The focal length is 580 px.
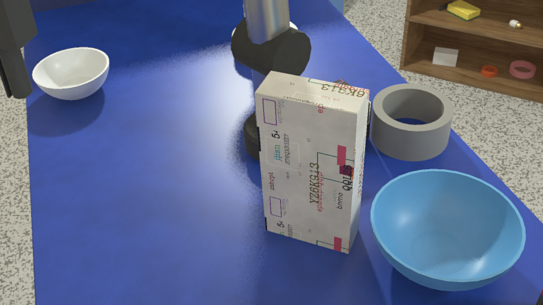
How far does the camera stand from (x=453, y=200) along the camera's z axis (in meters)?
0.628

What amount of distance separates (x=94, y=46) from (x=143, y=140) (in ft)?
0.918

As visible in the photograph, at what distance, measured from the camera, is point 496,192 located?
59.6cm

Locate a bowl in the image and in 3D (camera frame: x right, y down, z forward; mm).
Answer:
(446,229), at (190, 83, 623)

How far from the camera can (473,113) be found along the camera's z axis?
2.115m

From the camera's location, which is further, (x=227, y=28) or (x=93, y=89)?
(x=227, y=28)

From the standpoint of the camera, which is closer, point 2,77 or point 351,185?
point 2,77

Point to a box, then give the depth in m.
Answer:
(311, 157), 0.540 m

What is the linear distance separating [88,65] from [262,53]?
1.248 feet

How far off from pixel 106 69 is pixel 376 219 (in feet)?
1.522

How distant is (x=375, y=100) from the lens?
73.2 cm

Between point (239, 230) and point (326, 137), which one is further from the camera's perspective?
point (239, 230)

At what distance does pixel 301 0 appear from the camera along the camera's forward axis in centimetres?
105.1

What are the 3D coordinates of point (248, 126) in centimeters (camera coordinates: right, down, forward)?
(-2.9, -3.2, 72.4)

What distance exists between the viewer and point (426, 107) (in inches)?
29.70

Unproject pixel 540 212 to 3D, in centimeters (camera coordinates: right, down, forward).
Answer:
(81.1, 18.2, 174.0)

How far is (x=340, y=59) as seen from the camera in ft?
2.937

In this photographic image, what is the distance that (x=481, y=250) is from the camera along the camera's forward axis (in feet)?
1.953

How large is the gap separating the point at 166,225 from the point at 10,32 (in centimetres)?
31.7
